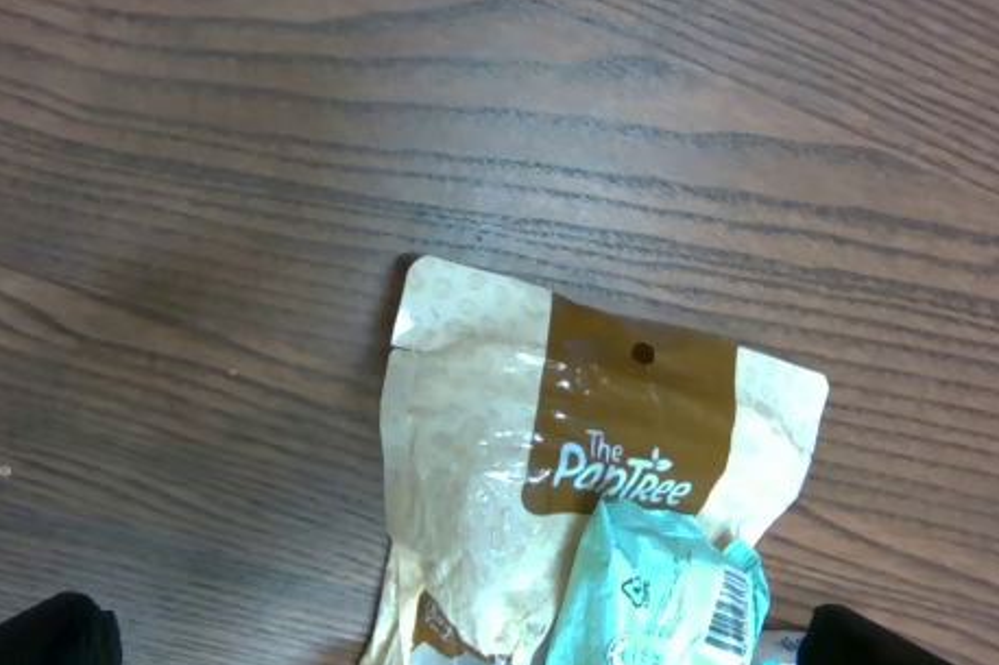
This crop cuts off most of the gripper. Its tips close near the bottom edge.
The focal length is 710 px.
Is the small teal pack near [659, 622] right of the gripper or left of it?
For the small teal pack near [659, 622], it's right.
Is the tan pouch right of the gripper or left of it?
Right, no doubt.
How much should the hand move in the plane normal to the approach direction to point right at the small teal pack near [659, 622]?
You'd move 5.9 centimetres right and 7.6 centimetres down.
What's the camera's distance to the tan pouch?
Its depth is about 20.1 centimetres.
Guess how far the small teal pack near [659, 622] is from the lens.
20.0 centimetres from the camera.
